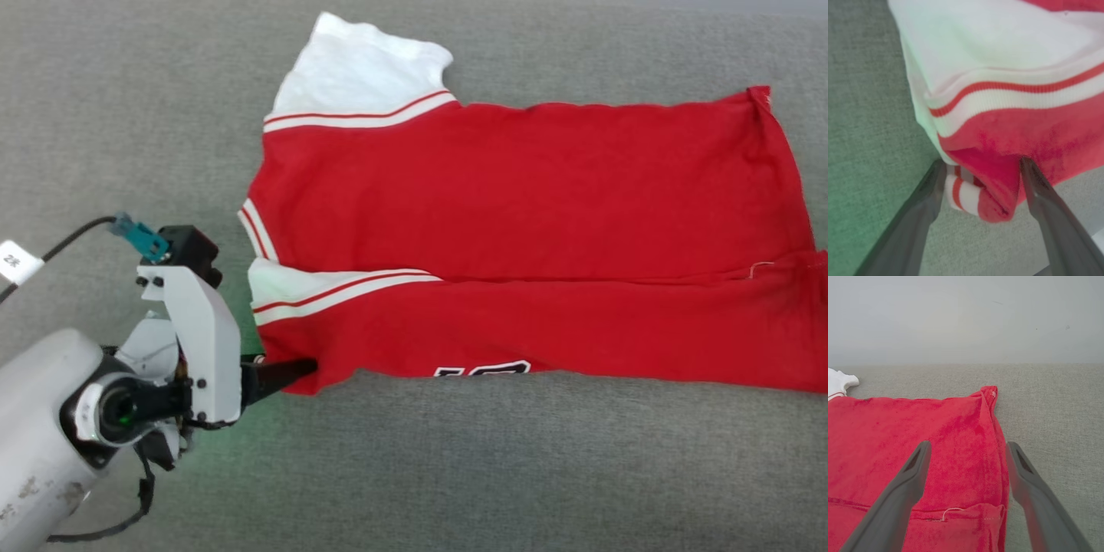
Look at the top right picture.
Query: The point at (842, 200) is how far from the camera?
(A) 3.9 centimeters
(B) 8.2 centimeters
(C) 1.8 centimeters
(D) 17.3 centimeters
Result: B
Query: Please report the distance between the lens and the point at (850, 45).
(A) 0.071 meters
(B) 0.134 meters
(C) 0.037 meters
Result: A
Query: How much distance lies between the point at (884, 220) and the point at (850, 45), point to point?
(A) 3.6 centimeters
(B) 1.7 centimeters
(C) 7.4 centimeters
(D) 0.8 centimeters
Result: C
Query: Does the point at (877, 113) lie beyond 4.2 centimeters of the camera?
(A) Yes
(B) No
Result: A
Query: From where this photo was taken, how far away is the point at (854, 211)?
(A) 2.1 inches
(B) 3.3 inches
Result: B
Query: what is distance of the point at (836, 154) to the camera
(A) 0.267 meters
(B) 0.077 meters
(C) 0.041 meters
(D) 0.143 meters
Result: B
